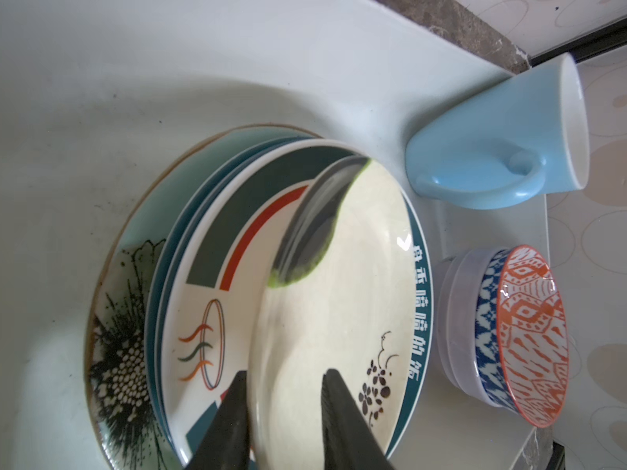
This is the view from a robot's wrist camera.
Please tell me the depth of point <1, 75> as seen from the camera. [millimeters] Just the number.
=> 87
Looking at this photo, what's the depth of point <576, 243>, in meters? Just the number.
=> 0.562
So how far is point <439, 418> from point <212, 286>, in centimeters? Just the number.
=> 22.1
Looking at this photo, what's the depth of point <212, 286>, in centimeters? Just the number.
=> 10.8
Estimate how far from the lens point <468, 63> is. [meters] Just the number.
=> 0.170
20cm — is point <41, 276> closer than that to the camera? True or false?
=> true
